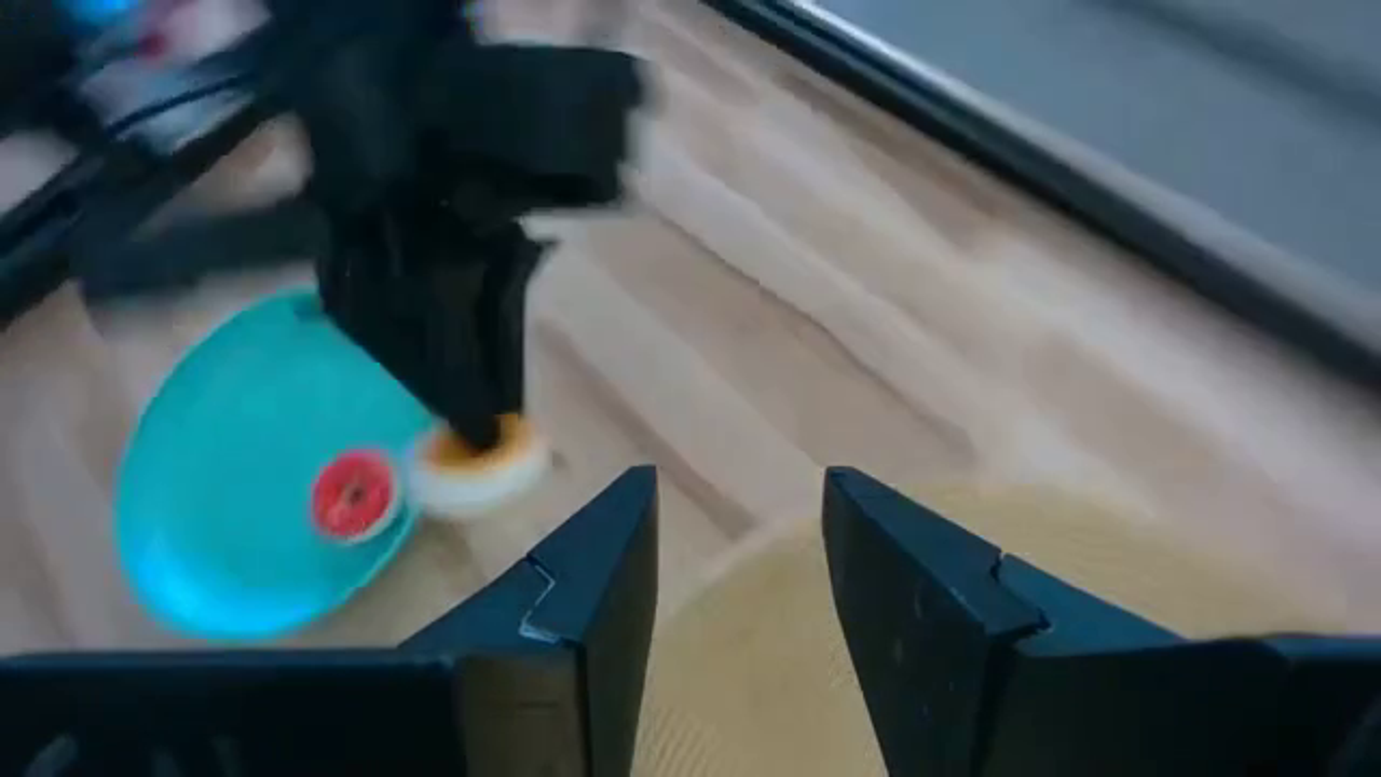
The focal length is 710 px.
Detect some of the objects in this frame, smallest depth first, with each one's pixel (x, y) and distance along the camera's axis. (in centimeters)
- beige round placemat: [751, 674]; 30.7 cm
- red and white object: [354, 497]; 36.2 cm
- turquoise plate: [216, 538]; 38.4 cm

